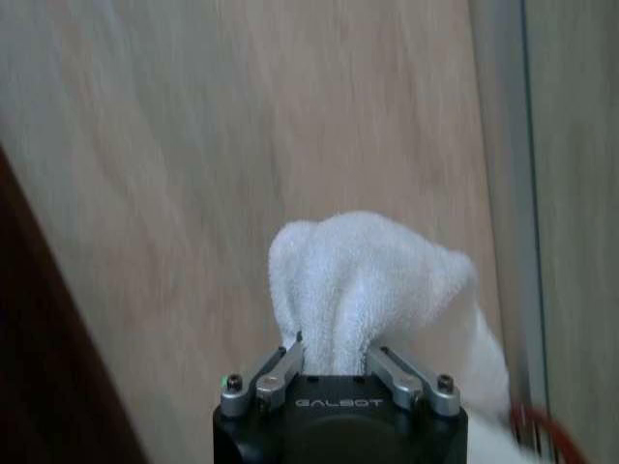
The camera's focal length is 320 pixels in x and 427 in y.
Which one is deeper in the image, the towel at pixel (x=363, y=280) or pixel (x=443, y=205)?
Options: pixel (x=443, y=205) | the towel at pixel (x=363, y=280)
pixel (x=443, y=205)

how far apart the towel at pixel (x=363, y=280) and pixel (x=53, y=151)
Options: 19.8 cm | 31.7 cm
31.7 cm

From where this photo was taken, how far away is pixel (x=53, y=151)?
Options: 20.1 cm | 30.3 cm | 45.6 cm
30.3 cm

